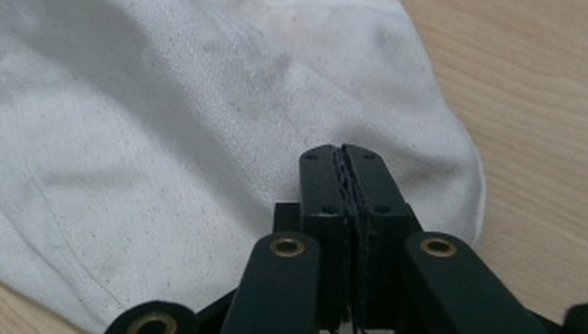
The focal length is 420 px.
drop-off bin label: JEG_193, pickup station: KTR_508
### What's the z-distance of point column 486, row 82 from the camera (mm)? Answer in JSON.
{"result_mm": 194}

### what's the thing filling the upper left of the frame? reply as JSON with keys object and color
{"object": "piece of fabric", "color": "off-white"}

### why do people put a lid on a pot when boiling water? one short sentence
The lid traps heat, so the water boils faster.

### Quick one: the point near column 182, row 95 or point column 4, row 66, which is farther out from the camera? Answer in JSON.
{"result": "point column 4, row 66"}

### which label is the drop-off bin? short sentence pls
The drop-off bin label is JEG_193.

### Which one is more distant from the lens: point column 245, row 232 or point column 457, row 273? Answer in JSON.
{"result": "point column 245, row 232"}

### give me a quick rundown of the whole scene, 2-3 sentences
An off-white piece of fabric with some creases lies on a light wood-grain surface. A black gripper with its jaws closed reaches in from the bottom, and brass-colored rings are visible on its joints.

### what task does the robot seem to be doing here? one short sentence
It seems to be handling or getting ready to handle a piece of fabric, with its jaws closed.

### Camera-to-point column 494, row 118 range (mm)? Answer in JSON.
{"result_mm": 183}

